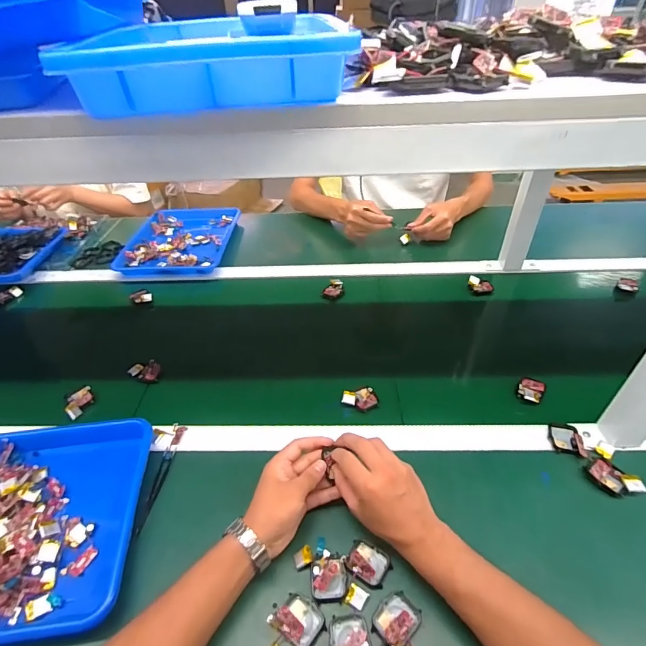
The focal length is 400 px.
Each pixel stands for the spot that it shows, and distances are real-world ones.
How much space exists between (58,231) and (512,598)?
1126 mm

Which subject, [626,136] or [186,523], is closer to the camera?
[626,136]

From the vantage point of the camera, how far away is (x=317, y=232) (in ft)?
3.515

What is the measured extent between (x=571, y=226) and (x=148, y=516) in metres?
1.509

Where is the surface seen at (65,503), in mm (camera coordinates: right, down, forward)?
(-320, 225, 484)

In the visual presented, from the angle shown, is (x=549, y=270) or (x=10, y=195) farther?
(x=10, y=195)

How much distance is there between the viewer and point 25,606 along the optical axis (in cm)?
40.2

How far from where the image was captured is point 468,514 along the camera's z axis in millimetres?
483

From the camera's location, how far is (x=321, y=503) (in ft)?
1.523

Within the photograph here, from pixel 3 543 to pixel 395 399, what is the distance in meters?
0.509

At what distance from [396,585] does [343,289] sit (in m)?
0.528

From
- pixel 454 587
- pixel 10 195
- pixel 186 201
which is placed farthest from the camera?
pixel 186 201

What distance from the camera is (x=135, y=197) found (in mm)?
1216

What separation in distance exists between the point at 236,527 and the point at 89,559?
0.179 m

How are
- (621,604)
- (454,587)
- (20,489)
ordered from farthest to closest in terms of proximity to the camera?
(20,489)
(621,604)
(454,587)

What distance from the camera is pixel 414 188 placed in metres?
1.136

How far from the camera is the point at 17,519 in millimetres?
452

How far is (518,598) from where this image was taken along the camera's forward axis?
1.141 ft

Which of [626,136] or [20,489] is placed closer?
[626,136]

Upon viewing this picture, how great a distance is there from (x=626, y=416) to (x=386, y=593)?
14.54 inches

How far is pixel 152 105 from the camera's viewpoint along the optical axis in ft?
0.979

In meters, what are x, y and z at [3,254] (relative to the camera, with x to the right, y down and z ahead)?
(-0.724, -0.156, 0.895)

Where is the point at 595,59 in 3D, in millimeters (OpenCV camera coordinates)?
(225, -217, 335)
